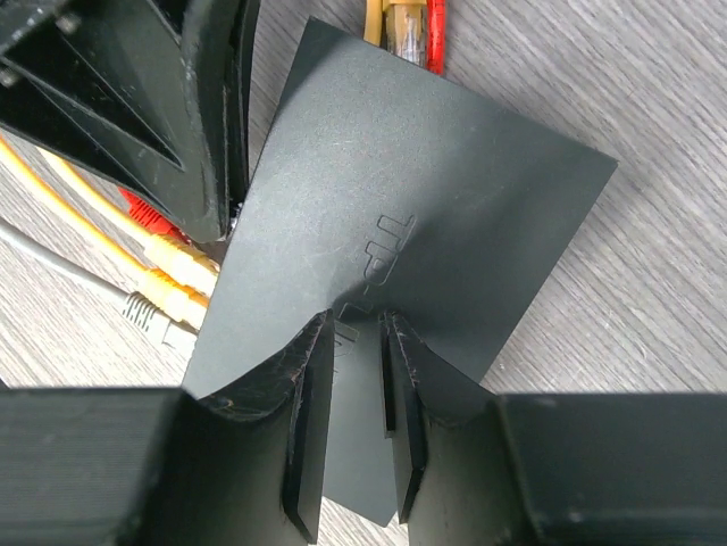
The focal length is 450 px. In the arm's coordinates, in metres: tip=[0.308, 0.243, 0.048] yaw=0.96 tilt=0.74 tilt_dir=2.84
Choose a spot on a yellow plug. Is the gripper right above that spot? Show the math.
Yellow plug: at (177, 300)
Going straight down, the gripper lands at: (360, 322)
Gap right in the picture ≈ -0.077 m
Gap up in the picture ≈ 0.001 m
Picture right, in the arm's axes = (cos(yaw), sin(yaw)) = (cos(0.96), sin(0.96)) = (0.574, 0.819)
Picture up, in the arm's axes = (-sin(yaw), cos(yaw)) = (-0.819, 0.574)
Move = gap right × picture right + gap up × picture up = -0.077 × (0.574, 0.819) + 0.001 × (-0.819, 0.574) = (-0.045, -0.062) m
Goal = tip + move = (0.308, 0.243) + (-0.045, -0.062) = (0.263, 0.181) m
Length of the move = √((-0.045)² + (-0.062)²) = 0.077 m
Lined up (within 0.02 m)? 0.077 ≥ 0.02, so no
